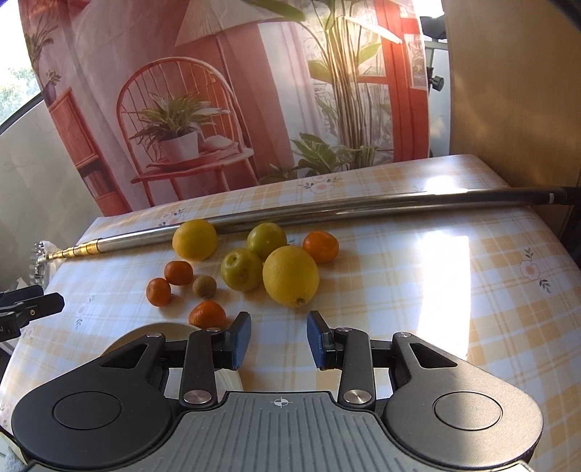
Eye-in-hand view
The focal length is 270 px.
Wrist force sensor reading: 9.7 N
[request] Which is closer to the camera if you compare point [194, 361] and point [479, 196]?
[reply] point [194, 361]
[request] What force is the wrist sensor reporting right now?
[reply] 9.7 N
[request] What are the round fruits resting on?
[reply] A table covered with a cloth
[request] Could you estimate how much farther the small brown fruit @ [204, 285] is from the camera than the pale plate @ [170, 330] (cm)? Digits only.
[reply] 4.3
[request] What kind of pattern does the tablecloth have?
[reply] It has a pale checked pattern with small floral motifs.
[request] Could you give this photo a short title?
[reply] Robot gripper reaching toward colourful fruit
